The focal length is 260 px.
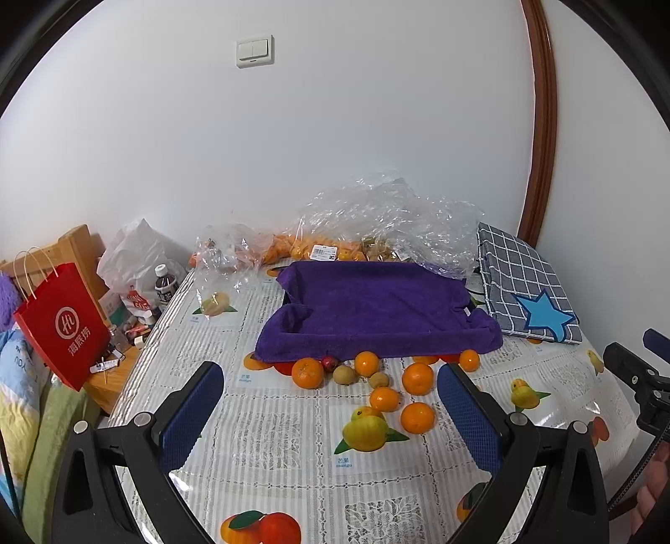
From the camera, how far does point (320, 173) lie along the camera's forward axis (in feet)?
1.93

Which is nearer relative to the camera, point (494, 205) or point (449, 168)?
point (449, 168)

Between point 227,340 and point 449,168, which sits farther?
point 449,168

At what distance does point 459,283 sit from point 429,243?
0.392 ft

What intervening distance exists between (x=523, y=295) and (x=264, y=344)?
52.9 centimetres

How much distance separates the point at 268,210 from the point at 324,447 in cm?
56.4

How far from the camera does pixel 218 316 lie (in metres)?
0.43

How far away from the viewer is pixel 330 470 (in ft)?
0.75

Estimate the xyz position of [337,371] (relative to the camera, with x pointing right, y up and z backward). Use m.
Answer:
(0.009, -0.105, -0.320)

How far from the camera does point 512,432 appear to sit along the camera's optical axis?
58 mm

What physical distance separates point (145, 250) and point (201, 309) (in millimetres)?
265

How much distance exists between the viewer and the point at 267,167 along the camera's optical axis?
572 millimetres

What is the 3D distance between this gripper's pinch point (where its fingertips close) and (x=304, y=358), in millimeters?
206

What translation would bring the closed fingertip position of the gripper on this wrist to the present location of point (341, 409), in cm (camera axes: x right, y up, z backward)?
(1.3, -11.3, -16.4)

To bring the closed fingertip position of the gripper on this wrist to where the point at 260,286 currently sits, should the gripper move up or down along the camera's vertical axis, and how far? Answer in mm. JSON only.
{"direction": "up", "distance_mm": 41}

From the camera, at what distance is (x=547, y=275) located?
0.48m

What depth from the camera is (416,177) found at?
599 mm

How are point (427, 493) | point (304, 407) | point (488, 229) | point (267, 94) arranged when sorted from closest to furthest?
point (427, 493)
point (304, 407)
point (267, 94)
point (488, 229)

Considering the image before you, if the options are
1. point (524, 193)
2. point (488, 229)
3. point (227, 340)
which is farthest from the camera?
point (524, 193)

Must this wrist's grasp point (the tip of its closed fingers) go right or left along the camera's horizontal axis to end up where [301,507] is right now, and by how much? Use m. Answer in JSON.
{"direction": "left", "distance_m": 0.030}

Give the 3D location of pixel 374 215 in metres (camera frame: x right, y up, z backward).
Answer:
(0.103, 0.177, -0.589)

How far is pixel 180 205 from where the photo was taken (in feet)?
1.98

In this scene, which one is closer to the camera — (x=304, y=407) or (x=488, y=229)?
(x=304, y=407)

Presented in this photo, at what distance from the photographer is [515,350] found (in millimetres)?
354

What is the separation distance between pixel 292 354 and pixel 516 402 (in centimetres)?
33.9

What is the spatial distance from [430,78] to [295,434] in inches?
30.54

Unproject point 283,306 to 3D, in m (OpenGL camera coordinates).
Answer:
(-0.074, -0.025, -0.401)
